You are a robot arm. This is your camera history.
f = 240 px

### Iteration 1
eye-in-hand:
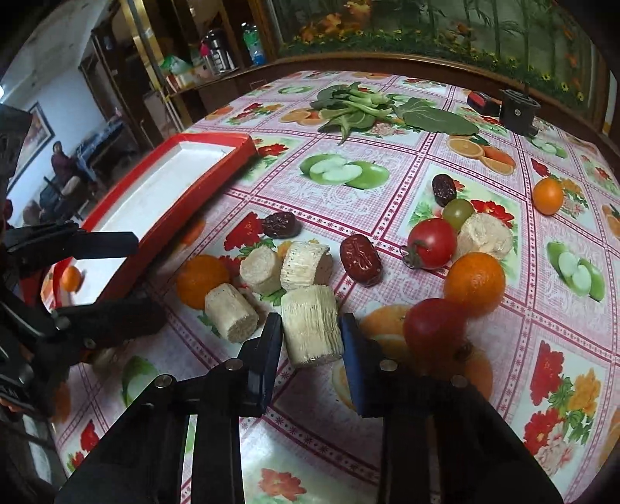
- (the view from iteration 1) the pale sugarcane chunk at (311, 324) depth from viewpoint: 11 centimeters
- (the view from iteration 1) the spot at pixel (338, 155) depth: 22 centimeters

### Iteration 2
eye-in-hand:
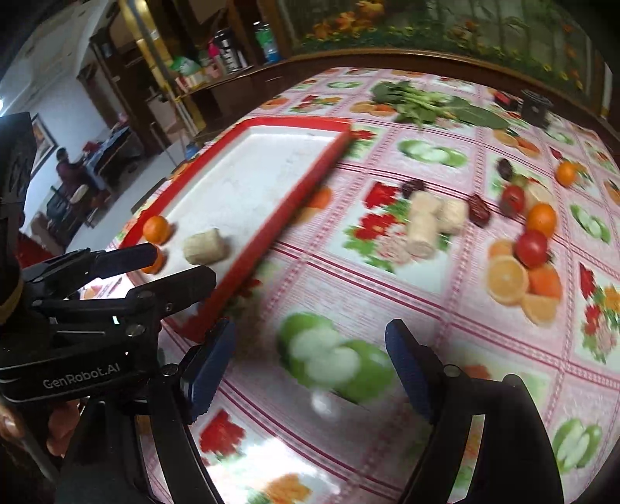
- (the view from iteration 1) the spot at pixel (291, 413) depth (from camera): 10 centimeters
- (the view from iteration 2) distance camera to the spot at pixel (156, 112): 295 centimeters
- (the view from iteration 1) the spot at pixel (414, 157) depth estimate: 20 centimeters
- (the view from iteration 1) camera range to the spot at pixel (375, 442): 9 centimeters
